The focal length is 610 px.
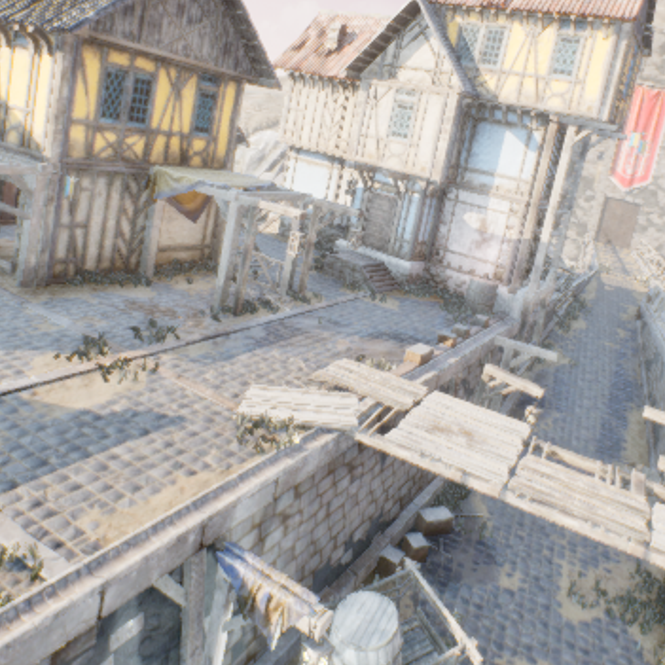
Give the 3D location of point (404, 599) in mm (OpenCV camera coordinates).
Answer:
(1430, 4866, 12421)

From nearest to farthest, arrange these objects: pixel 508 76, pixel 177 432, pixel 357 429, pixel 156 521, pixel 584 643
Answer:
pixel 156 521
pixel 177 432
pixel 357 429
pixel 584 643
pixel 508 76

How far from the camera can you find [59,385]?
425 inches

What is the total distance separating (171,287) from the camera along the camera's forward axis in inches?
662

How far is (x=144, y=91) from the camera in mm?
15135

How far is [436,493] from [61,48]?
1347cm

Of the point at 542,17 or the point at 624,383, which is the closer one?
the point at 542,17

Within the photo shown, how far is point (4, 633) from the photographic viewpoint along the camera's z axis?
634cm

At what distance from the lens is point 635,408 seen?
21.6 m

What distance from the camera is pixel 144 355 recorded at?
12.4m

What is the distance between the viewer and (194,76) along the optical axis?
53.1 ft

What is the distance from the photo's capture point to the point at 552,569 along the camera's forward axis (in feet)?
45.7

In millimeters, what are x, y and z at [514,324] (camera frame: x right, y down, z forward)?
(5950, -334, 19502)

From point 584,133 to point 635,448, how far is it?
402 inches

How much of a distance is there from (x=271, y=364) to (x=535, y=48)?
517 inches

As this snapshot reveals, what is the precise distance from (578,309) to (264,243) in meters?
15.3

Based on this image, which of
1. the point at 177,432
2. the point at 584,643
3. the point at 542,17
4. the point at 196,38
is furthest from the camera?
the point at 542,17

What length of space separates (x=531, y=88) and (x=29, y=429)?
53.9 ft

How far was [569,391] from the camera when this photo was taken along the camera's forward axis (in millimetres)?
22186

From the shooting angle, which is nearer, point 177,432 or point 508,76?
point 177,432

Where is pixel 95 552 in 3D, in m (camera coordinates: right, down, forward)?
(-2.54, 2.30, 7.46)

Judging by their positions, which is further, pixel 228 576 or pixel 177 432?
pixel 177 432

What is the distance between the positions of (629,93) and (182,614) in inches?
798
